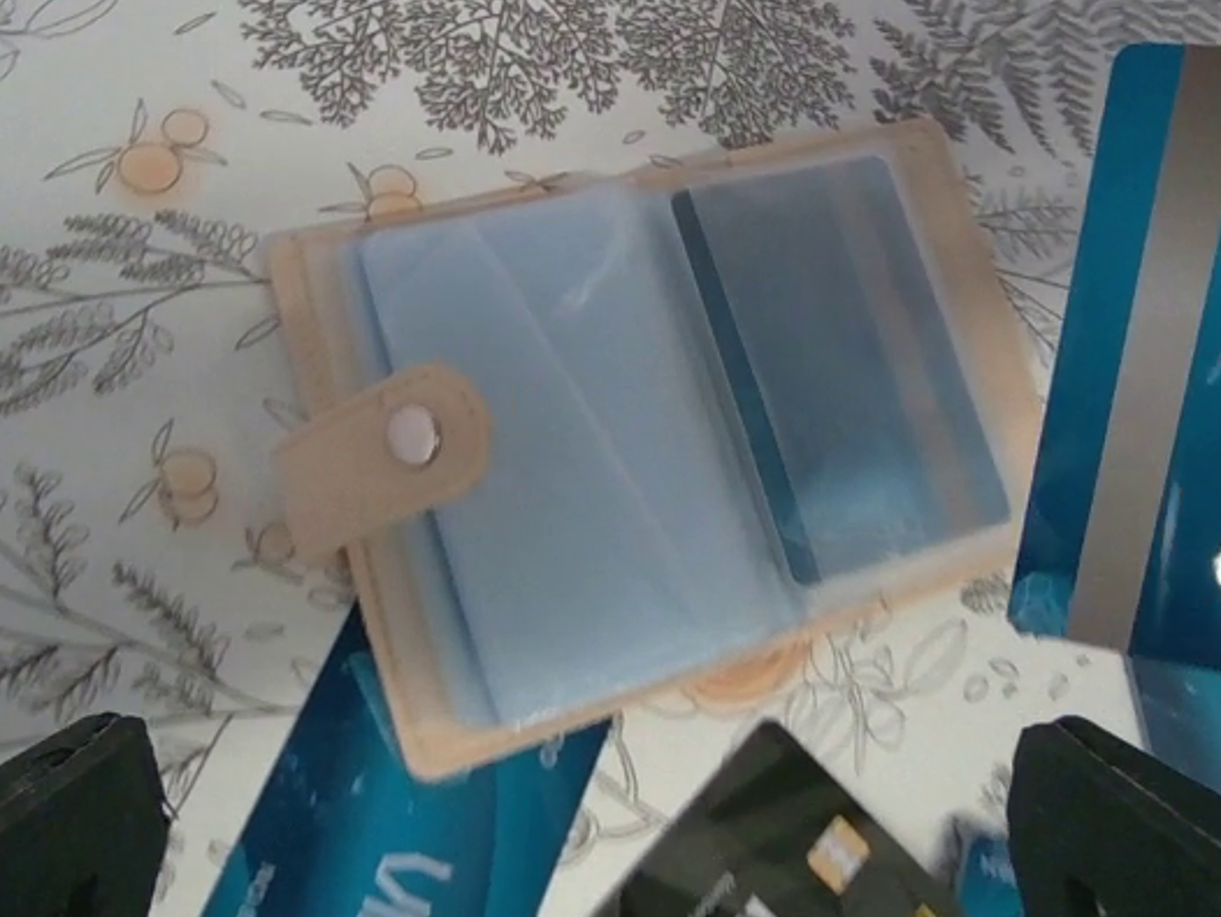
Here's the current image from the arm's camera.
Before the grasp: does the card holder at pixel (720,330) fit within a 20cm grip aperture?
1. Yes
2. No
1

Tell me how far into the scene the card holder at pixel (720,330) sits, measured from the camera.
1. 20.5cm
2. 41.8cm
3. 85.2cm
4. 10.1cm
1

